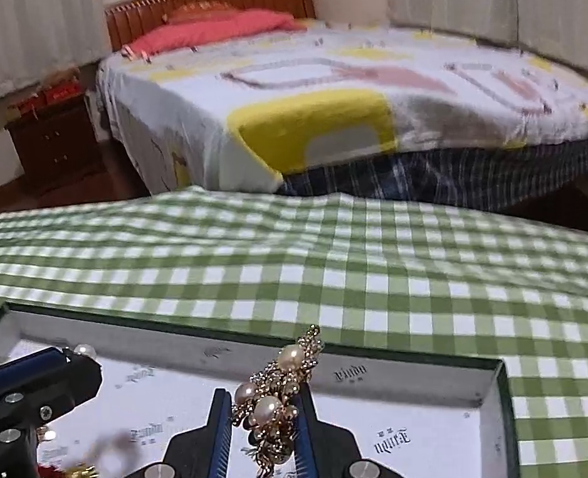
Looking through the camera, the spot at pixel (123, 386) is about 20.1 centimeters away.
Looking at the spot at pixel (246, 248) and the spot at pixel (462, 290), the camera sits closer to the spot at pixel (462, 290).
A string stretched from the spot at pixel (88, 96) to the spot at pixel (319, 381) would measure 233.4 centimeters.
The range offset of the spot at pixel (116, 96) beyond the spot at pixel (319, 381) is 113.0 centimeters.
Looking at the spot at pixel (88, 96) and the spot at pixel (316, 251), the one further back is the spot at pixel (88, 96).
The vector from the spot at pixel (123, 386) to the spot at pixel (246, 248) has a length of 13.8 centimeters.
